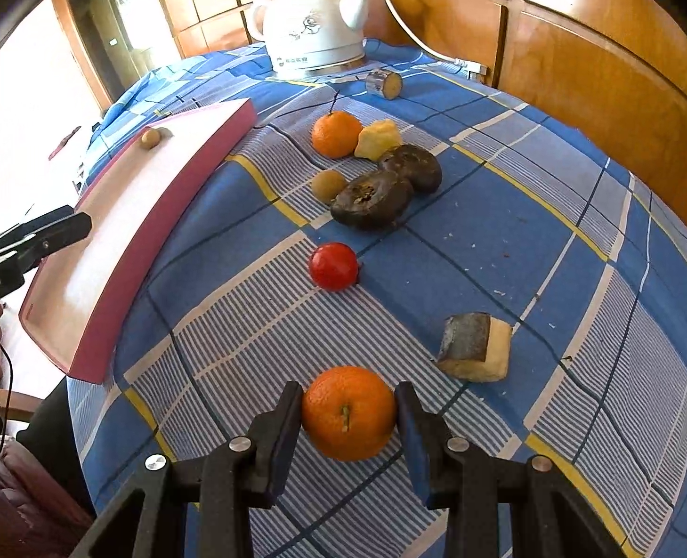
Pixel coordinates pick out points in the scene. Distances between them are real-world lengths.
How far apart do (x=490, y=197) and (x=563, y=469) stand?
187 millimetres

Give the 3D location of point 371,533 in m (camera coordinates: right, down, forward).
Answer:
(0.012, 0.110, 0.090)

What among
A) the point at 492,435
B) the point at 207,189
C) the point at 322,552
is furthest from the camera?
the point at 207,189

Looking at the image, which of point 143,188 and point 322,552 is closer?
point 322,552

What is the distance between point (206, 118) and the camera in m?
0.278

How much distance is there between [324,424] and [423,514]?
6.7 centimetres

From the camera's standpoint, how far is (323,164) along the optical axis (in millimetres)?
223

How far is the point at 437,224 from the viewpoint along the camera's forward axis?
0.181 m

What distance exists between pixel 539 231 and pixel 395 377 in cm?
15.0

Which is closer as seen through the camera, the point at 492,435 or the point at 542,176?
the point at 492,435

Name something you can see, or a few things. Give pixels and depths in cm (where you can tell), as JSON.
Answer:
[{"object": "small tan fruit", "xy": [328, 185], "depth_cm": 18.3}, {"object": "white kettle", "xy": [314, 25]}, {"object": "small red fruit", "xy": [333, 265], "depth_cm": 14.6}, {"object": "cut chunk", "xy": [473, 345], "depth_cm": 10.8}, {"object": "tabletop", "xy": [518, 228], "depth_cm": 17.6}]

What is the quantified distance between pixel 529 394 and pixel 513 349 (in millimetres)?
27

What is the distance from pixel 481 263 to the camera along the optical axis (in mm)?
163

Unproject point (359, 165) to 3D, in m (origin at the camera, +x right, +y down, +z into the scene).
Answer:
(0.012, -0.091, 0.218)

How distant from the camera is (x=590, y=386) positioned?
0.114m

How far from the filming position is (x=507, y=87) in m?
0.319

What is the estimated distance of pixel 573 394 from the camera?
0.374 feet

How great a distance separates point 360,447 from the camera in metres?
0.093
